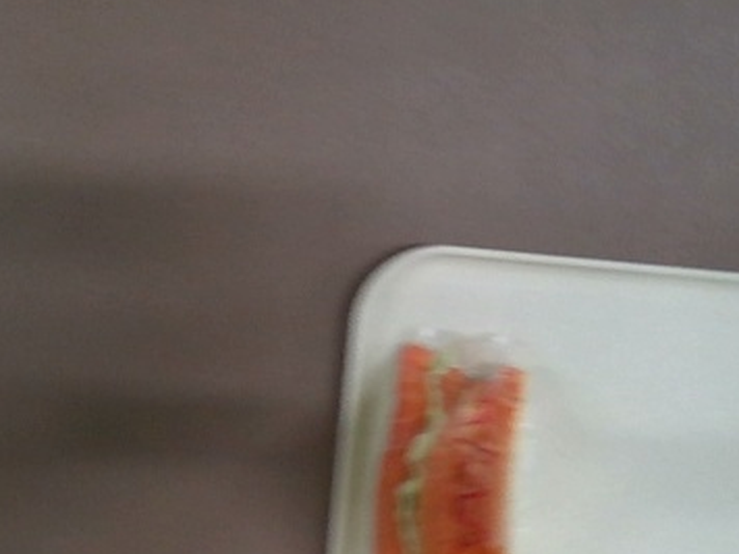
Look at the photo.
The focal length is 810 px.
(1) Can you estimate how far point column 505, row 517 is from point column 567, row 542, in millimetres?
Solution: 35
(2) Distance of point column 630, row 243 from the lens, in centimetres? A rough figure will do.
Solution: 33
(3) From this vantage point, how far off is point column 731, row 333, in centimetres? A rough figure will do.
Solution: 34
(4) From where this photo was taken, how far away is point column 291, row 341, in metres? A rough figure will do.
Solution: 0.33
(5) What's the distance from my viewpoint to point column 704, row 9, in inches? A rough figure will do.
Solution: 13
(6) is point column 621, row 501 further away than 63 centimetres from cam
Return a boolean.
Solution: false
